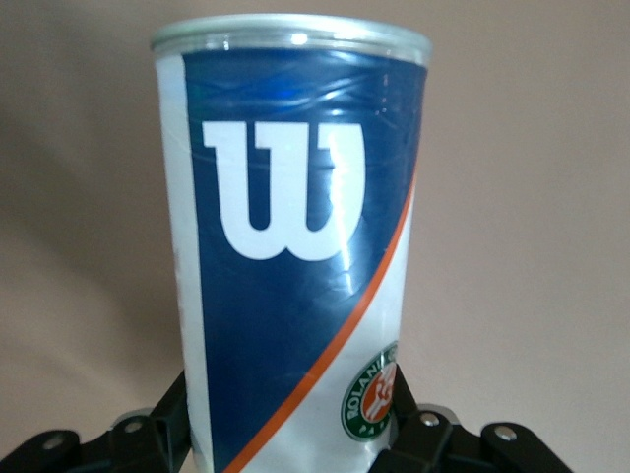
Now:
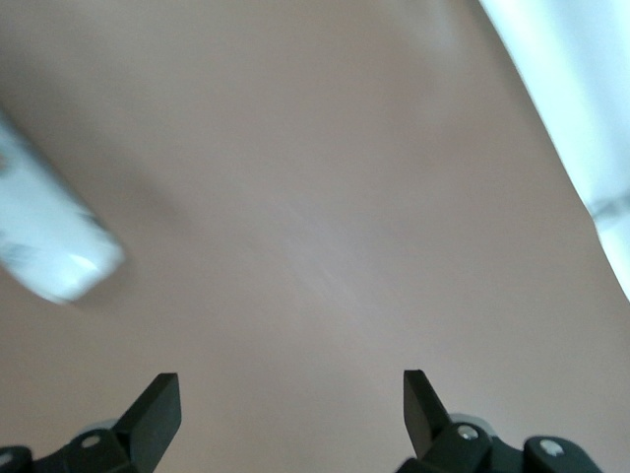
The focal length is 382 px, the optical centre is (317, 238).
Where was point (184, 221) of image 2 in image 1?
hidden
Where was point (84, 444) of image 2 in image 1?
on the gripper
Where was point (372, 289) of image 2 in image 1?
[517, 314]
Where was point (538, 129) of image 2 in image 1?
out of view
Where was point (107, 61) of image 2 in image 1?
out of view
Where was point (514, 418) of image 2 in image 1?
out of view
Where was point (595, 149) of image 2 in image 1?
out of view
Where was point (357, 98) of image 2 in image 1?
[546, 30]
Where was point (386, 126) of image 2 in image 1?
[575, 80]
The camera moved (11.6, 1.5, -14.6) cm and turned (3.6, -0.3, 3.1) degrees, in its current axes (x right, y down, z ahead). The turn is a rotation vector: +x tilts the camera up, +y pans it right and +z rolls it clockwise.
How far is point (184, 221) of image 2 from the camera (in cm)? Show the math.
Match in image 1: hidden, so can't triangulate
Depth by eye: about 39.6 cm
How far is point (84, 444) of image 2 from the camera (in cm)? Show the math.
Match in image 1: it moves with the camera, so can't triangulate
Depth by eye: about 10.1 cm
